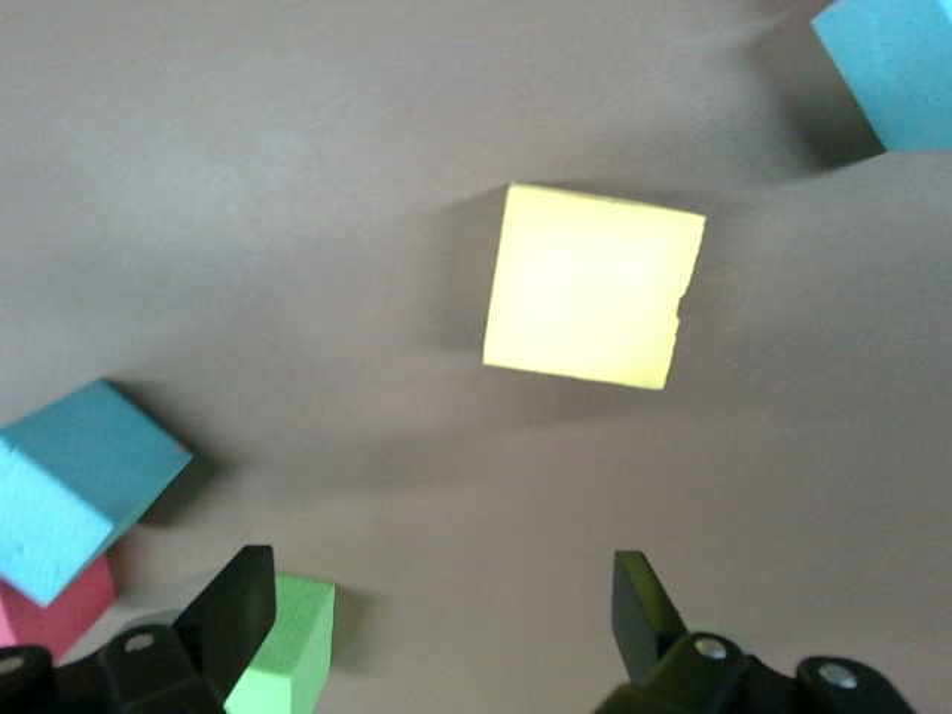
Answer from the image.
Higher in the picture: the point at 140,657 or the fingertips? the fingertips
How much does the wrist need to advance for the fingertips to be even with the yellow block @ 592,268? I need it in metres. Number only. 0.029
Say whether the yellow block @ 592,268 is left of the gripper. no
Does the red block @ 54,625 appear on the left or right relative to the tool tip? left
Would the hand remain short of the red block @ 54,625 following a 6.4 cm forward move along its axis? yes
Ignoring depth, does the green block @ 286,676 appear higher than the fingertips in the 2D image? no
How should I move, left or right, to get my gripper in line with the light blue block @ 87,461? left
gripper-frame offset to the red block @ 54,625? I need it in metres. 0.198 to the left; 0.075 down; 0.108 forward
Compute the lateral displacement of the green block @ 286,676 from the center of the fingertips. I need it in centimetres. 7.5 to the left
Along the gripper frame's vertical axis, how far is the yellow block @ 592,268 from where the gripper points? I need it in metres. 0.091 up
